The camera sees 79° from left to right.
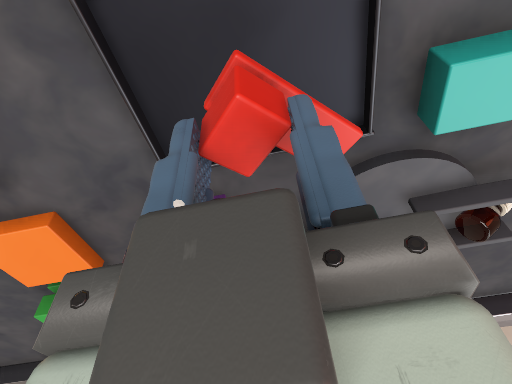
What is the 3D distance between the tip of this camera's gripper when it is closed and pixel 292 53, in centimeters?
10.9

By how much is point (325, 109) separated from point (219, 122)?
2.86 inches

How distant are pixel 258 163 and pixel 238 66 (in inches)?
1.73

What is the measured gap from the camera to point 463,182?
1.056 feet

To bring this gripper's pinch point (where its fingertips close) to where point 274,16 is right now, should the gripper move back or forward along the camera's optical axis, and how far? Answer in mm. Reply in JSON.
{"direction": "forward", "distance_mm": 57}

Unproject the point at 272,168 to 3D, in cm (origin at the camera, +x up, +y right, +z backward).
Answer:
(2.4, 1.7, -31.2)

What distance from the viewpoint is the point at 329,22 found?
0.217 metres

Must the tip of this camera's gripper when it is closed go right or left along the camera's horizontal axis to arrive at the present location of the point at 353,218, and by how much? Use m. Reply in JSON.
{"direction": "right", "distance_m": 0.032}

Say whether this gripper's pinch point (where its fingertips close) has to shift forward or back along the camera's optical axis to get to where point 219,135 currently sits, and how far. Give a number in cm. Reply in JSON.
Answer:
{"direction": "back", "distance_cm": 2.4}

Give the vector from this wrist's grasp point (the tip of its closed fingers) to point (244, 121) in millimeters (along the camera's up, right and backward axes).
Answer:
(-1, 0, 28)

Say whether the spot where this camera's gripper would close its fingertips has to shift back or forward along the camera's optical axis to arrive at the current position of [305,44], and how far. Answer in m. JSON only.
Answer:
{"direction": "forward", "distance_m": 0.071}

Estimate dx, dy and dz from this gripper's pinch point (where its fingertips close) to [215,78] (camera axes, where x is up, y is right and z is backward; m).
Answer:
(0.058, -0.027, -0.085)

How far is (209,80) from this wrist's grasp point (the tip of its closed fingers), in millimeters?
107

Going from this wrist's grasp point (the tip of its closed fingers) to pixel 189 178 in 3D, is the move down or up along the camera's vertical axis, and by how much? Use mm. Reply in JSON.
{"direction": "down", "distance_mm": 25}

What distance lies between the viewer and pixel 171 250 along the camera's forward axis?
5.1 cm

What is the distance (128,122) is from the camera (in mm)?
266

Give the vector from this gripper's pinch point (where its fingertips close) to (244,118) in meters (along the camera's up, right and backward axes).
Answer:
(0.000, 0.000, 0.029)

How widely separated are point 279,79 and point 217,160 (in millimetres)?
56

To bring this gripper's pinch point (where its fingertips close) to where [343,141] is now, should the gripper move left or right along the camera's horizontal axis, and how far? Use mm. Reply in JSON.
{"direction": "right", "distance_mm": 58}

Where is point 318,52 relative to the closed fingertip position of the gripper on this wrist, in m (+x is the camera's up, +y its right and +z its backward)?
(0.074, 0.051, -0.076)
